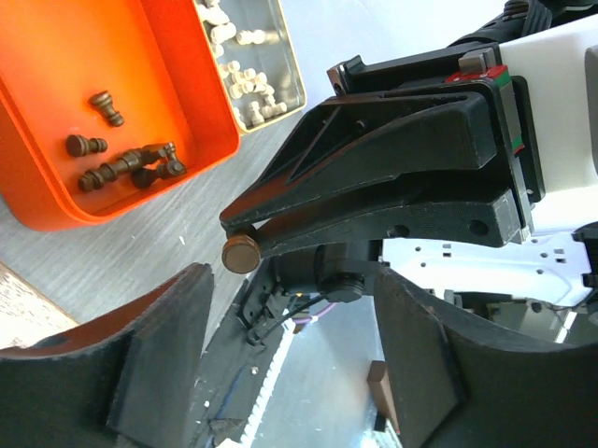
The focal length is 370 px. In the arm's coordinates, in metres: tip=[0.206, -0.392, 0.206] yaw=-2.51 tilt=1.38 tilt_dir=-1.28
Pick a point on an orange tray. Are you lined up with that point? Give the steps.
Orange tray: at (67, 50)
Where the gripper would land, going straight down: (241, 276)
Offset right in the image ≈ -0.022 m
Offset up in the image ≈ 0.176 m
Image right, in the arm's axes = (cos(yaw), sin(yaw)) = (cos(-2.51), sin(-2.51)) = (-0.807, -0.590)
Image up, in the arm's axes = (-sin(yaw), cos(yaw)) = (0.590, -0.807)
Move = offset right × image right + offset up × image up = -0.022 × (-0.807, -0.590) + 0.176 × (0.590, -0.807) = (0.122, -0.129) m
Goal = tip + move = (0.206, -0.392) + (0.122, -0.129) = (0.328, -0.521) m
Distance to move = √(0.122² + (-0.129)²) = 0.178 m
Lined up (within 0.02 m)? 0.178 ≥ 0.02, so no
